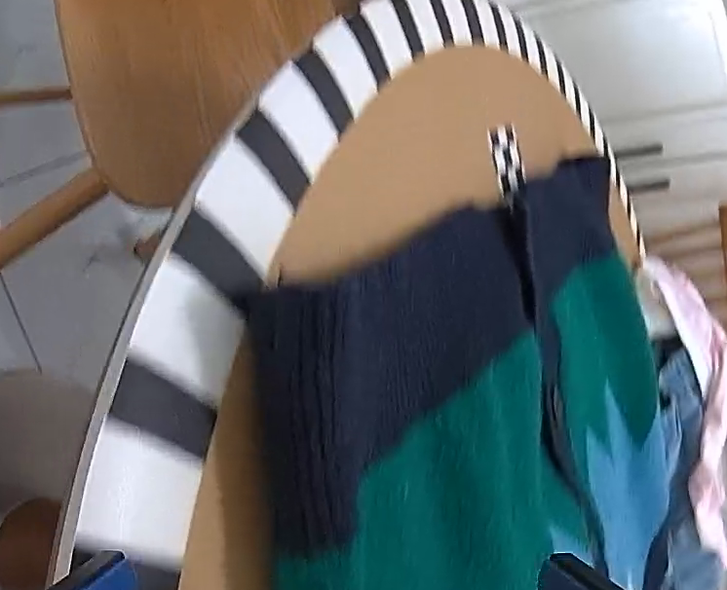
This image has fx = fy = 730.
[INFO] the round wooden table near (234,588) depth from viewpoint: 19 cm.
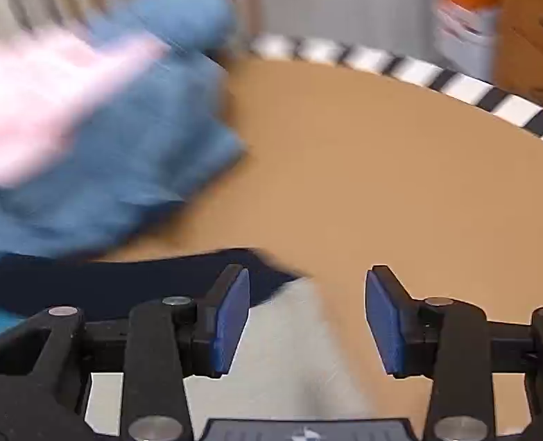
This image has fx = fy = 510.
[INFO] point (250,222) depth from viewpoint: 32 cm.
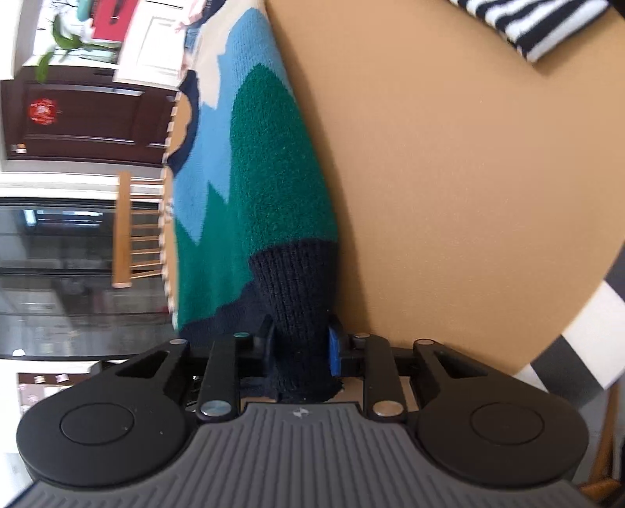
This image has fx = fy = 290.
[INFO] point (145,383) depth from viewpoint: 6 cm.
